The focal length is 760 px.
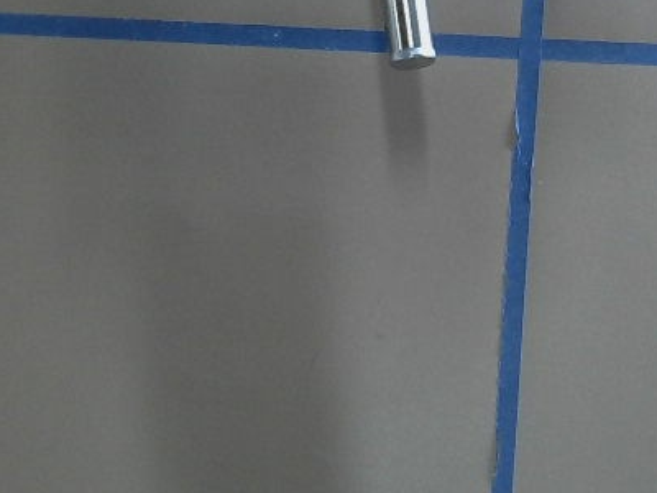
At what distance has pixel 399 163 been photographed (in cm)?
35.0

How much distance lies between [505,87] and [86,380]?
0.792 feet

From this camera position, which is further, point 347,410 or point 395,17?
point 347,410

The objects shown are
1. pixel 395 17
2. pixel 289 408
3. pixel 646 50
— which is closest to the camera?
pixel 395 17

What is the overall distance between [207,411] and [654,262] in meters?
0.221

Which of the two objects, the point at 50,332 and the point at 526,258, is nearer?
the point at 526,258

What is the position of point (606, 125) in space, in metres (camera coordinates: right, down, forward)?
(0.128, -0.055, 0.338)

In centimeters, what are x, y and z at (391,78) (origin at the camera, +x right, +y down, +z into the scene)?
(2.9, -7.8, 34.7)

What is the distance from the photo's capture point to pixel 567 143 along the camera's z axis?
1.118 ft

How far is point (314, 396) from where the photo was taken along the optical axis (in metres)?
0.364

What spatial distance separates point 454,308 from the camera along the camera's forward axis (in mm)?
353

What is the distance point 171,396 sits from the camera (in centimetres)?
37.2

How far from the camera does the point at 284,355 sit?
36.4cm

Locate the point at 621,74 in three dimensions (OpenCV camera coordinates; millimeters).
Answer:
(134, -79, 335)

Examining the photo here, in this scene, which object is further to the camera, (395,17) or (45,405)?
(45,405)

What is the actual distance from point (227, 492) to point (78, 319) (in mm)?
109

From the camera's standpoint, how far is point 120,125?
1.193 ft

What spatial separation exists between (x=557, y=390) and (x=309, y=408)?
11.7 cm

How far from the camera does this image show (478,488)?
35.9 centimetres

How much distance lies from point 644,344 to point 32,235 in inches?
11.52

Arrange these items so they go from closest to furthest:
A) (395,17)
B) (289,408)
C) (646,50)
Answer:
(395,17), (646,50), (289,408)

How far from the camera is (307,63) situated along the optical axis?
0.351 meters

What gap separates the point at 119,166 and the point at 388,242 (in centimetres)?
13.1
